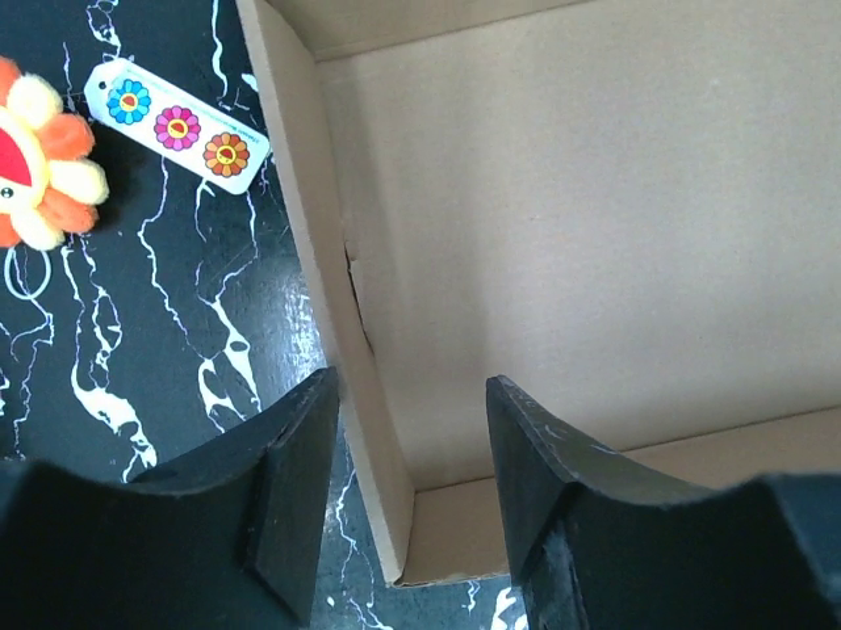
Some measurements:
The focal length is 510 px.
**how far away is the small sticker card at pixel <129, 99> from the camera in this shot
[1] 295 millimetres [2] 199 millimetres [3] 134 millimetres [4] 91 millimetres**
2

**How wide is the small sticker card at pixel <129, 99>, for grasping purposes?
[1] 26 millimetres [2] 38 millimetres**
1

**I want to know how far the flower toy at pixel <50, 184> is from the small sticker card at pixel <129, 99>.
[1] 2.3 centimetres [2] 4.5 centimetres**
2

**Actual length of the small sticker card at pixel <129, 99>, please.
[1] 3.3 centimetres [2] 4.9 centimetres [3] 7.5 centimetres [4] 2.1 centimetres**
3

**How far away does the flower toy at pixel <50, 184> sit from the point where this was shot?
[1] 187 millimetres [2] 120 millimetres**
1

